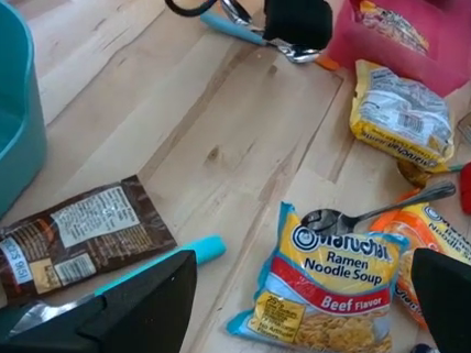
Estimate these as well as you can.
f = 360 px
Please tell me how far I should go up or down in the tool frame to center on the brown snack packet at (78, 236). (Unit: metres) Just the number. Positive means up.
-0.066

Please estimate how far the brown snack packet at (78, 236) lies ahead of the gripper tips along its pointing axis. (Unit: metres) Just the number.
0.154

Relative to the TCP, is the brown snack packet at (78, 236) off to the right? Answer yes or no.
No.

